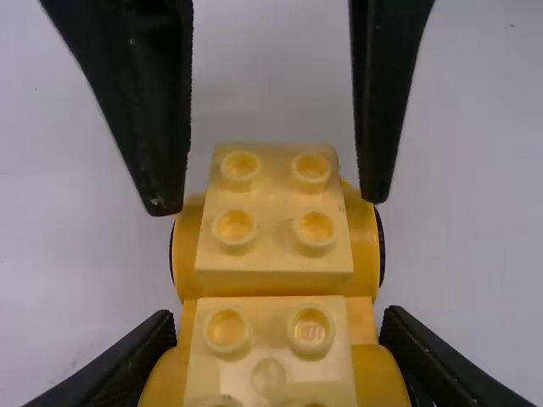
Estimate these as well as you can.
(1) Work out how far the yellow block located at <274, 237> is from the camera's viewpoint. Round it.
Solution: Depth: 3 inches.
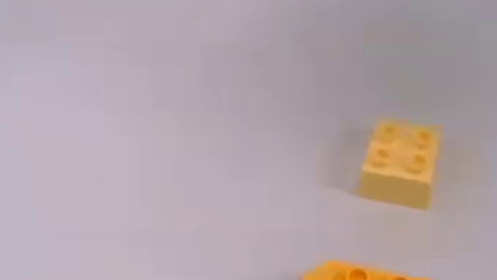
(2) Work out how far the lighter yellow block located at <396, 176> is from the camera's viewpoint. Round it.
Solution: Depth: 10 inches.
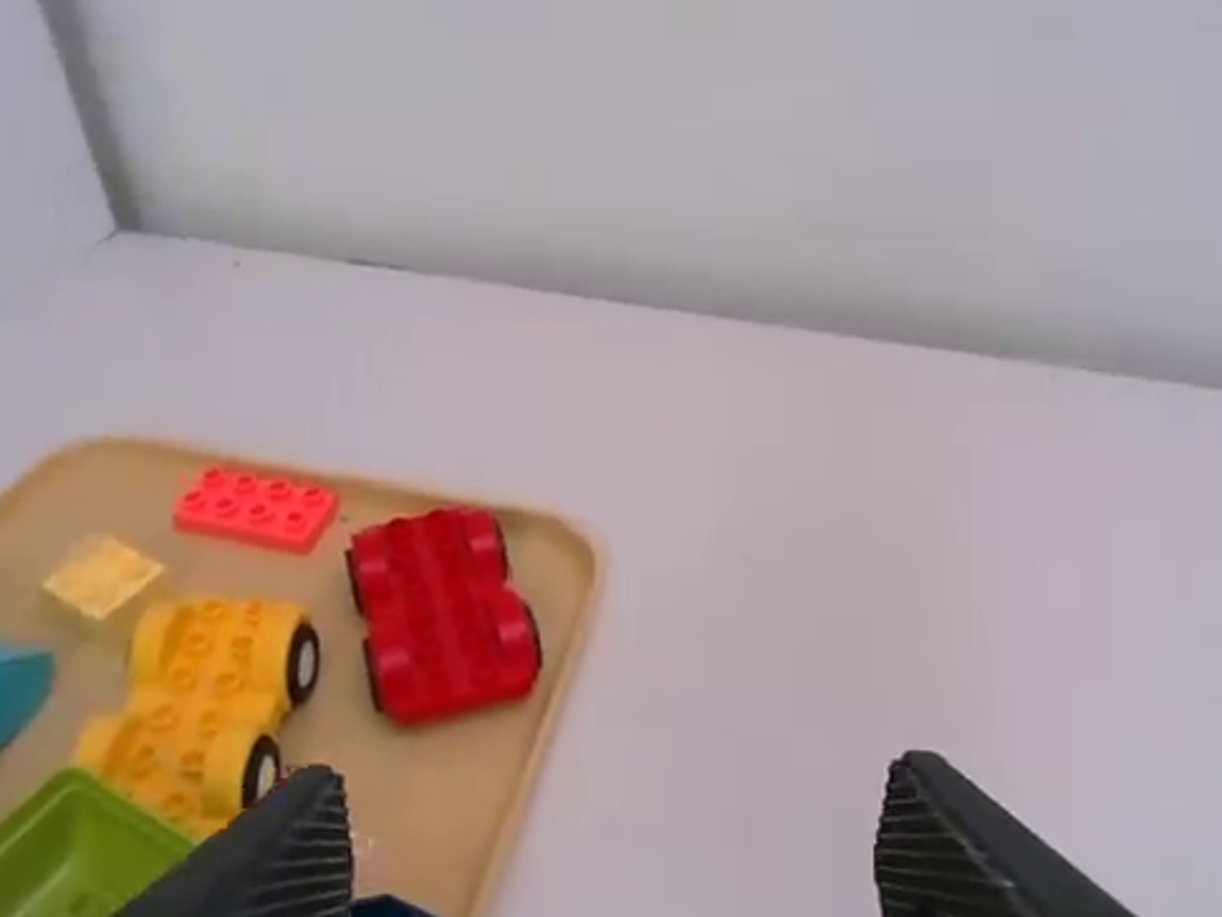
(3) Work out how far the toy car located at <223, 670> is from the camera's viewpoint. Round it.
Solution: Depth: 14 inches.
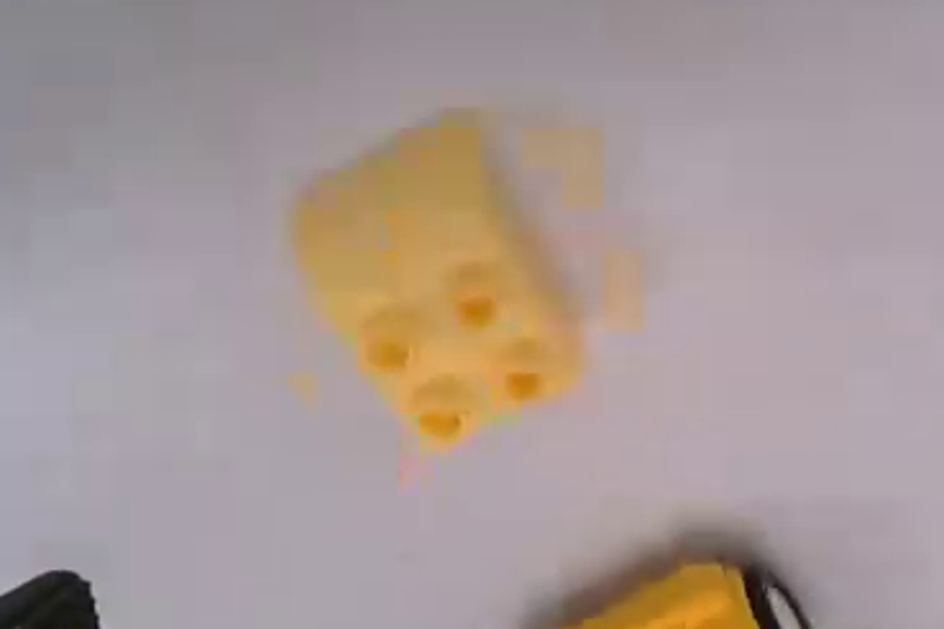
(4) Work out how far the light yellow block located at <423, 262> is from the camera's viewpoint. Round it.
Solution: Depth: 6 inches.
